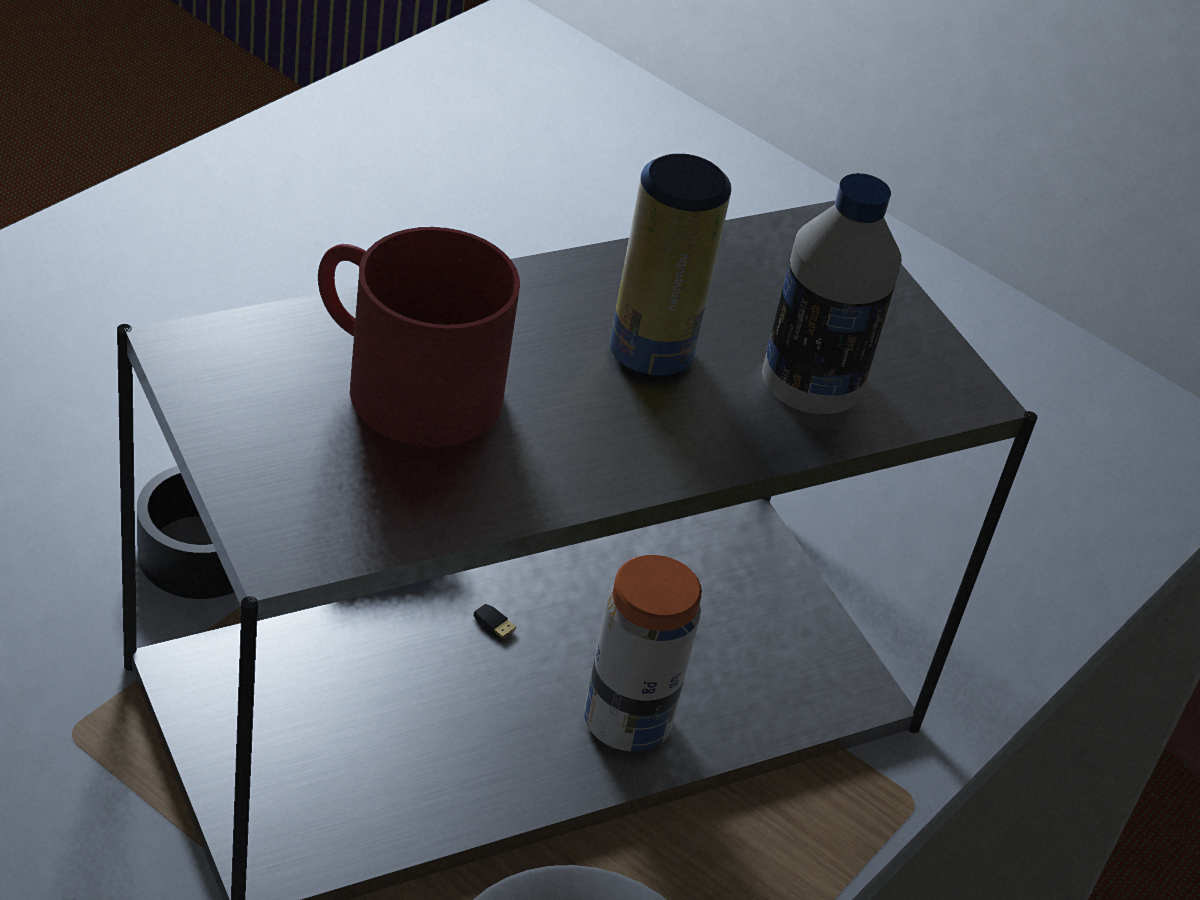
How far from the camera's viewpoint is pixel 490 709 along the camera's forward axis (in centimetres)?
145.3

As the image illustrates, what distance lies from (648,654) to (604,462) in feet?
0.631

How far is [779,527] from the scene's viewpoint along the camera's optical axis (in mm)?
1624

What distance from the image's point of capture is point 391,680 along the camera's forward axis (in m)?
1.459

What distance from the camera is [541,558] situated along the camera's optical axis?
1.565 metres

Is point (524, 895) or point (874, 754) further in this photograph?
point (874, 754)

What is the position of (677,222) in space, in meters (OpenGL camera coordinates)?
(0.044, 0.130, -1.203)

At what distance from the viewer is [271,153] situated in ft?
6.273

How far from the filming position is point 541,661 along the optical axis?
1491 mm

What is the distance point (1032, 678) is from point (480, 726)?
1.387 ft

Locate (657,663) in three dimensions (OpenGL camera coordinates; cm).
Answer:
(3.7, -13.9, -137.4)

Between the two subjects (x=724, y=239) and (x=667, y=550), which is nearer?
(x=724, y=239)

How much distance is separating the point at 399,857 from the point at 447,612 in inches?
8.51

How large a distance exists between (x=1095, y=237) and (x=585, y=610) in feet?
2.015

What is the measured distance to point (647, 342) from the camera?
1264 millimetres

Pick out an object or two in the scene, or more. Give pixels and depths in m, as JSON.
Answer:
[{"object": "mug", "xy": [422, 360], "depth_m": 1.170}, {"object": "bottle", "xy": [834, 301], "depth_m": 1.224}]

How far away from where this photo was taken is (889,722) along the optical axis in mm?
1495

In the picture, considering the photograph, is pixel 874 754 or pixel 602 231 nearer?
pixel 874 754
